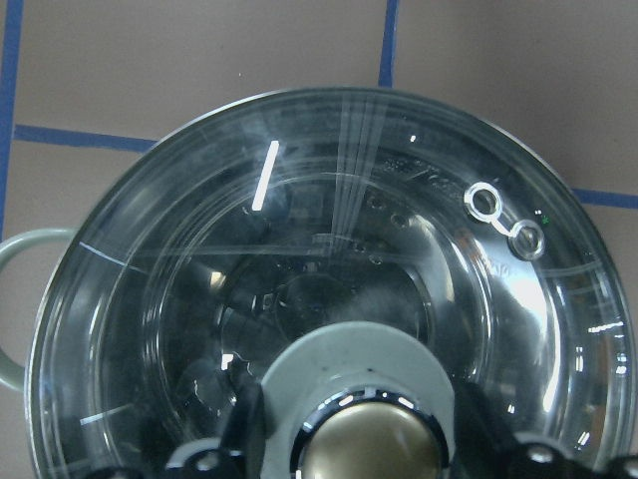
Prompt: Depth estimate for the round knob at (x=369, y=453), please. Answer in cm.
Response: 12.5 cm

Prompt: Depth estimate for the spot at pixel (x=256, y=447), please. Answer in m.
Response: 0.129 m

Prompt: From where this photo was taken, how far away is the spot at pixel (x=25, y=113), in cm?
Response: 29.7 cm

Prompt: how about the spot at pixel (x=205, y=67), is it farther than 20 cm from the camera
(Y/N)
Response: Y

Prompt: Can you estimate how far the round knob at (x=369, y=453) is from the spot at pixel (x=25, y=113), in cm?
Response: 30.2 cm

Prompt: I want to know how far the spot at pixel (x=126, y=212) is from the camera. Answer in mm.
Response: 183 mm

